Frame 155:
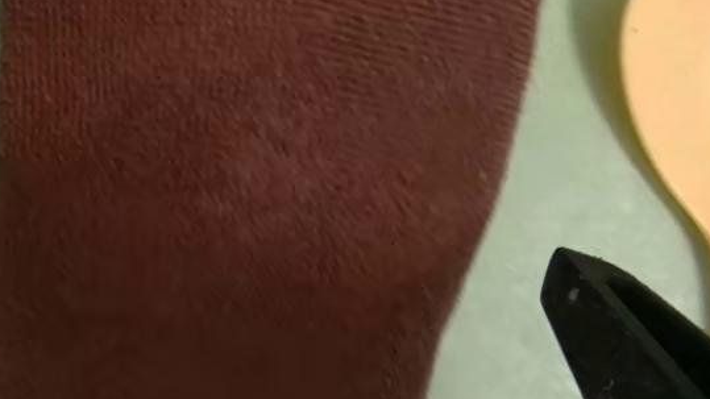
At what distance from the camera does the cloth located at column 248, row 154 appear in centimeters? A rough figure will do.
The camera sees the cloth located at column 248, row 154 at a depth of 12 centimeters.
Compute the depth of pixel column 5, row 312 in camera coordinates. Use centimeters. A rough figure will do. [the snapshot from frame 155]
Pixel column 5, row 312 sits 13 centimeters from the camera.
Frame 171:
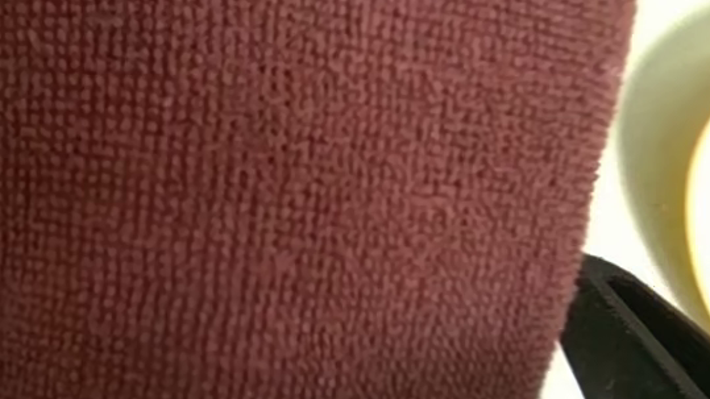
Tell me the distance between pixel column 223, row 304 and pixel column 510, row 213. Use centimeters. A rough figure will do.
Pixel column 510, row 213 lies at a distance from pixel column 223, row 304 of about 3 centimeters.
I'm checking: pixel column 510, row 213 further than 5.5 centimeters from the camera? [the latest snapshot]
yes
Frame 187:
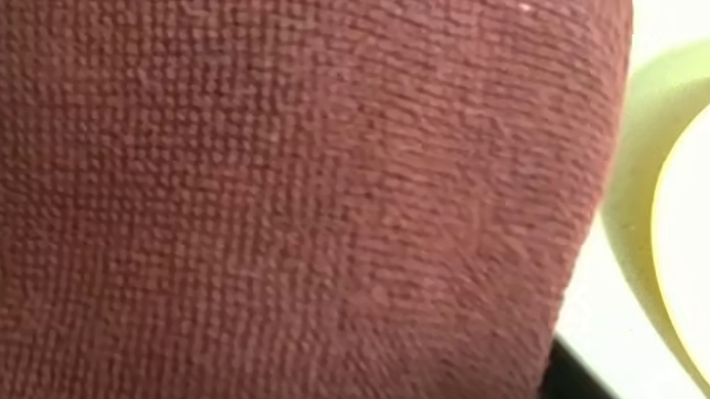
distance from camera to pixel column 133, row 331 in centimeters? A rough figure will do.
The photo places pixel column 133, row 331 at a depth of 8 centimeters.
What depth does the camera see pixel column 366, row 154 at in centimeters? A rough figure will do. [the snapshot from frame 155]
Seen from the camera, pixel column 366, row 154 lies at a depth of 13 centimeters.
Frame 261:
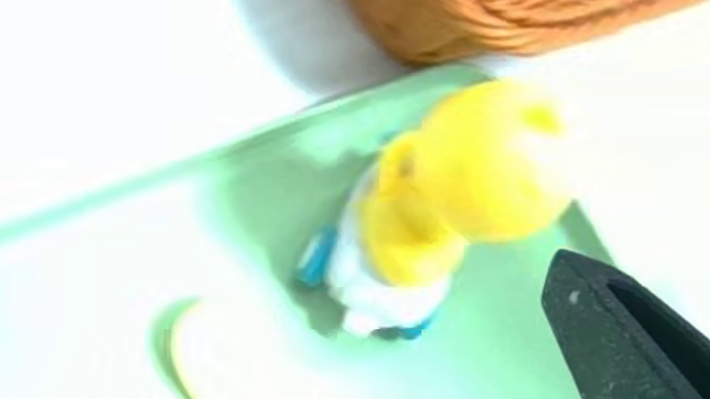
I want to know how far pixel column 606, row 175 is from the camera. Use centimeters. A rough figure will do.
The camera's distance to pixel column 606, row 175 comes out to 47 centimeters.
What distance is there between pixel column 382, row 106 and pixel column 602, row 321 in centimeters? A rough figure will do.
Taking depth into account, pixel column 382, row 106 and pixel column 602, row 321 are 32 centimeters apart.
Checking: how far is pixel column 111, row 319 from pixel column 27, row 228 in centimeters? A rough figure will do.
Measured point to point, pixel column 111, row 319 and pixel column 27, row 228 are 5 centimeters apart.
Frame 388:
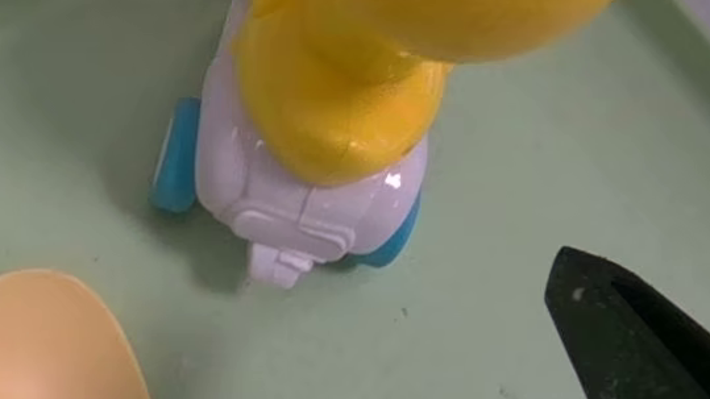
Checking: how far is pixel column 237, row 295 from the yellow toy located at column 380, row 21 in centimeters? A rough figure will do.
The distance separating pixel column 237, row 295 and the yellow toy located at column 380, row 21 is roughly 9 centimeters.
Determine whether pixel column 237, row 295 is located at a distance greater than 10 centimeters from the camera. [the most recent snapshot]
yes
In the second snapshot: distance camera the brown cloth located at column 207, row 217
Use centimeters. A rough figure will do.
In camera coordinates, the brown cloth located at column 207, row 217 has a depth of 7 centimeters.
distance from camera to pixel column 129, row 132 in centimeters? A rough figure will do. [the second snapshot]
The camera sees pixel column 129, row 132 at a depth of 7 centimeters.
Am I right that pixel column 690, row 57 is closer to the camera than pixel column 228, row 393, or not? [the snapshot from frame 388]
no
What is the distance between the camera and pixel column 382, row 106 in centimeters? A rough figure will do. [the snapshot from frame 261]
The camera depth at pixel column 382, row 106 is 42 centimeters.
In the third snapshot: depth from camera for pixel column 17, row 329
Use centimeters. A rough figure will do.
The camera sees pixel column 17, row 329 at a depth of 8 centimeters.
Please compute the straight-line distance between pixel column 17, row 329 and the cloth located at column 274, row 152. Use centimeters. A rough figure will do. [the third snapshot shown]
The actual distance between pixel column 17, row 329 and the cloth located at column 274, row 152 is close to 3 centimeters.
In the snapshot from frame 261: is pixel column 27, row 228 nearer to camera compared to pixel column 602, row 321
no
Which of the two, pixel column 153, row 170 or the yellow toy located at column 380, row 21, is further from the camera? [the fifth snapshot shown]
Between pixel column 153, row 170 and the yellow toy located at column 380, row 21, the one lying at greater depth is pixel column 153, row 170.
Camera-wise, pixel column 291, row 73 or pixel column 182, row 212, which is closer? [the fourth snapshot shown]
Between pixel column 291, row 73 and pixel column 182, row 212, the lens is nearest to pixel column 182, row 212.
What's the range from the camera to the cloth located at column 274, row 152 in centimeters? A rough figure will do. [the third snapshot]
The cloth located at column 274, row 152 has a depth from the camera of 8 centimeters.
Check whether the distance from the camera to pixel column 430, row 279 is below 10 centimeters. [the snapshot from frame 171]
yes
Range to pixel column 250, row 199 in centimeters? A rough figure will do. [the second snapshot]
Along the camera's viewing axis, pixel column 250, row 199 is 7 centimeters out.
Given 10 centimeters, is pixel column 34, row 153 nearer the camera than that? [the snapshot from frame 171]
yes
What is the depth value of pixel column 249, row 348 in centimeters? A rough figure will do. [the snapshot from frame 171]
The photo places pixel column 249, row 348 at a depth of 7 centimeters.
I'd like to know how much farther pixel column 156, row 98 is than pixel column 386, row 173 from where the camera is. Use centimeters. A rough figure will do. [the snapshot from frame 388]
Pixel column 156, row 98 is farther from the camera than pixel column 386, row 173 by 3 centimeters.
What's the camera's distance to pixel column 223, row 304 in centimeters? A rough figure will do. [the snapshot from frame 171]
The distance from the camera to pixel column 223, row 304 is 7 centimeters.
